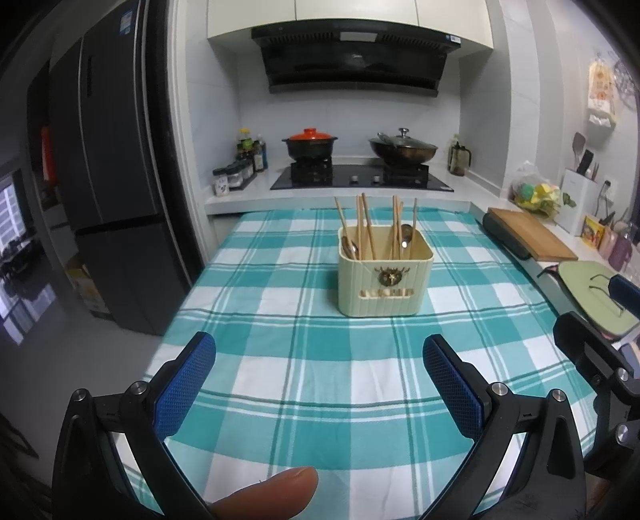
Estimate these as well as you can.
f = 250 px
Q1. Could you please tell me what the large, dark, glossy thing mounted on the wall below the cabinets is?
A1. A range hood

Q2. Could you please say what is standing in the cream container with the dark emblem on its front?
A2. Chopsticks and spoons

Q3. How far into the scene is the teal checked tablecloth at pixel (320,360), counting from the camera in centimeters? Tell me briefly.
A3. The camera is 36.6 cm from the teal checked tablecloth at pixel (320,360).

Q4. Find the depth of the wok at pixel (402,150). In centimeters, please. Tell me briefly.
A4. Around 88.1 cm.

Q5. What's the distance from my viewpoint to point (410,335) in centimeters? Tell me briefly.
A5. Somewhere near 39.5 cm.

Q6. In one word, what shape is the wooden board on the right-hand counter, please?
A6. Rectangular

